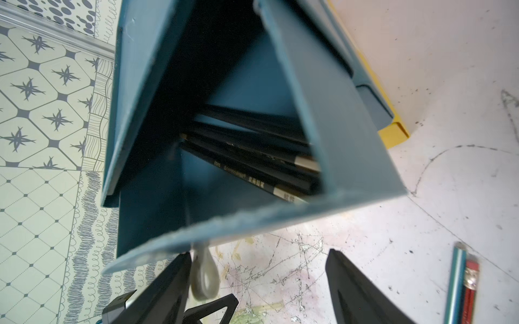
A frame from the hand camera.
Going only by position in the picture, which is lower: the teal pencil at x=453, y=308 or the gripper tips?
the teal pencil at x=453, y=308

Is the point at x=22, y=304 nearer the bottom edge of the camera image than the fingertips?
yes

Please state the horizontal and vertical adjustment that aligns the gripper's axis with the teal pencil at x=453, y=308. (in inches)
right by 6.4 in; down by 3.3 in

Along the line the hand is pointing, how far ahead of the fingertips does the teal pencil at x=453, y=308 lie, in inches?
0.8 in

